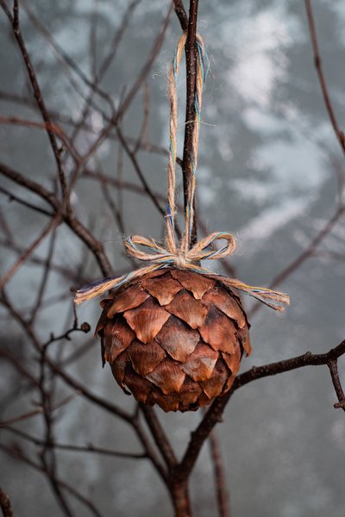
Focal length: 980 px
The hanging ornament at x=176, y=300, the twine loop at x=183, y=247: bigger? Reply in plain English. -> Size-wise, of the hanging ornament at x=176, y=300 and the twine loop at x=183, y=247, the bigger one is the hanging ornament.
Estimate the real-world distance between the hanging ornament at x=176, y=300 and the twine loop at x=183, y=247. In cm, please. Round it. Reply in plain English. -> Going straight from the hanging ornament at x=176, y=300 to the twine loop at x=183, y=247 covers 4 centimeters.
